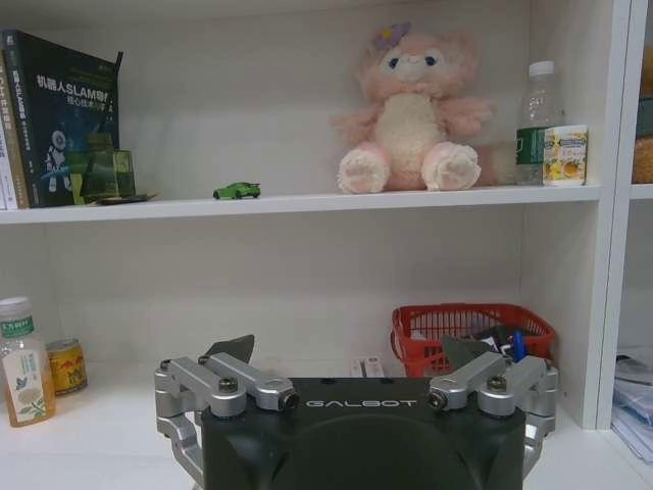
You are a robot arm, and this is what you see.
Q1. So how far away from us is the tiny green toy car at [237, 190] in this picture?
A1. 59.8 cm

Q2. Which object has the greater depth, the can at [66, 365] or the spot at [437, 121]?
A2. the can at [66, 365]

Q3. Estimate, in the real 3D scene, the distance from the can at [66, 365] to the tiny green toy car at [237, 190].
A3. 46.4 cm

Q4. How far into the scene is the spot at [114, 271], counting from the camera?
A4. 83.2 cm

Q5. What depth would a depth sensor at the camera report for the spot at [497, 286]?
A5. 78.2 cm

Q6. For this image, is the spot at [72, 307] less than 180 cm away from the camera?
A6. yep

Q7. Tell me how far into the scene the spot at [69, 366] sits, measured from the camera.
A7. 72.0 cm

